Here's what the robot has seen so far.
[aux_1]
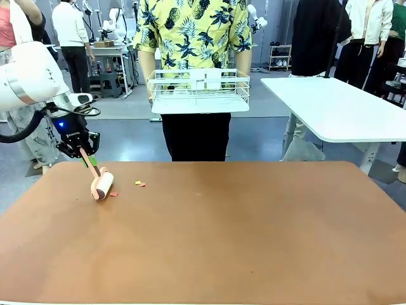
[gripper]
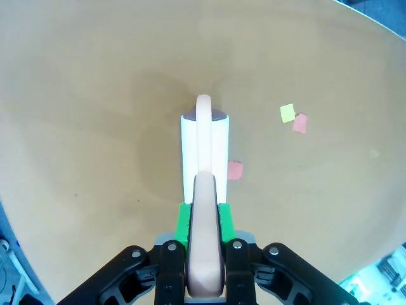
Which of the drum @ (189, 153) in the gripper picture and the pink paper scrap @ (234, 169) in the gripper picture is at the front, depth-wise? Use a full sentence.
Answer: Weighing the drum @ (189, 153) in the gripper picture against the pink paper scrap @ (234, 169) in the gripper picture for camera distance, the nearer is the drum.
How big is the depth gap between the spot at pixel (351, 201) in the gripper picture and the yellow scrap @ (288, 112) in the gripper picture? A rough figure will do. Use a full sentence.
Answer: With the yellow scrap @ (288, 112) in the gripper picture set to zero depth, the spot at pixel (351, 201) in the gripper picture sits at 4 inches.
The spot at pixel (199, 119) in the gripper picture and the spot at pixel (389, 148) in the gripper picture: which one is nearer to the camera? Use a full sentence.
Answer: Of the spot at pixel (199, 119) in the gripper picture and the spot at pixel (389, 148) in the gripper picture, nearest the camera position is the spot at pixel (199, 119) in the gripper picture.
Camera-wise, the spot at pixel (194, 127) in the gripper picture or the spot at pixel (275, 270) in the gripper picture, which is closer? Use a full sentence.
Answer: The nearer to the camera, of the spot at pixel (194, 127) in the gripper picture and the spot at pixel (275, 270) in the gripper picture, is the spot at pixel (275, 270) in the gripper picture.
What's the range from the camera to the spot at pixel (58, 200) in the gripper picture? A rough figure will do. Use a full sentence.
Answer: The depth of the spot at pixel (58, 200) in the gripper picture is 9 inches.
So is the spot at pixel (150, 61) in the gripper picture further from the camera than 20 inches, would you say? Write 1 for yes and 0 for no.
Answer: 0
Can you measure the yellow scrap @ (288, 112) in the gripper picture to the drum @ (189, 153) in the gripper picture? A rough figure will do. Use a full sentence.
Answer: A string stretched from the yellow scrap @ (288, 112) in the gripper picture to the drum @ (189, 153) in the gripper picture would measure 5 inches.
